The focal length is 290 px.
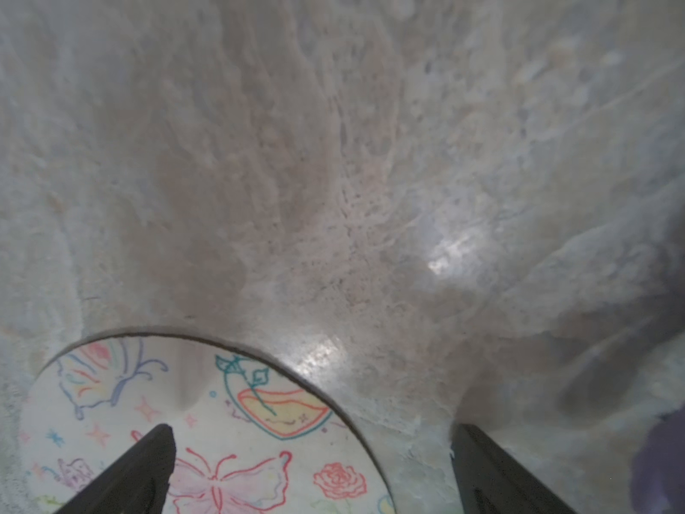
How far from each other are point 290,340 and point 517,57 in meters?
0.089

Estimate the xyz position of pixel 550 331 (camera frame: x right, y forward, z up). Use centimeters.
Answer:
(5.9, 8.8, -2.0)

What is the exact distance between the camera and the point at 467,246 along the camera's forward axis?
8.2 centimetres

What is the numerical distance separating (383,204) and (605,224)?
55mm

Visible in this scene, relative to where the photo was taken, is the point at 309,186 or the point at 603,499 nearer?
the point at 309,186

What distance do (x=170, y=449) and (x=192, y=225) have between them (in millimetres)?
66

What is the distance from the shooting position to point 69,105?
0.072m

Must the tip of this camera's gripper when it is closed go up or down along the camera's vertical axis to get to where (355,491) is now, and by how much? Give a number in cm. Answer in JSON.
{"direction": "down", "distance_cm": 3.3}

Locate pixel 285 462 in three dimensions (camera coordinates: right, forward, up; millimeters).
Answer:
(-23, 109, -75)

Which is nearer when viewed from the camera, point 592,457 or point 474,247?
point 474,247

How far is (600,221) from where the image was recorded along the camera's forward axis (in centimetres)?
7.9

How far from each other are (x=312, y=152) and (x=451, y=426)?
9.4cm

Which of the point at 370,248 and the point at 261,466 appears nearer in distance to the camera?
the point at 370,248

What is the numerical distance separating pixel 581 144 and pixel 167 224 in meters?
0.109

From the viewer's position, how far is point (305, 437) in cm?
10.5

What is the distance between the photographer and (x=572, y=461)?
10.3cm

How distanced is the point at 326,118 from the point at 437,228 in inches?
1.54

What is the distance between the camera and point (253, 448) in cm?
10.8

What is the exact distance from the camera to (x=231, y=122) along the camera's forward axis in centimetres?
7.3

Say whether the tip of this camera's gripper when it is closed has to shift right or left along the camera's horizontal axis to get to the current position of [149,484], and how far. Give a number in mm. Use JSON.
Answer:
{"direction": "left", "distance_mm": 44}

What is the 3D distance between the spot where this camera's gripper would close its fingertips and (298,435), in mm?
17

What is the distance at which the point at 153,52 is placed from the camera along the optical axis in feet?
0.225

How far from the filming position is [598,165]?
0.246 ft

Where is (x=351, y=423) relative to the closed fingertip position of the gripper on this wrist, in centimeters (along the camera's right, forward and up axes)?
(1.2, 0.9, -0.2)

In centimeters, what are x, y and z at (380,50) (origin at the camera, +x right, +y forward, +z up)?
(0.8, 6.8, 4.4)
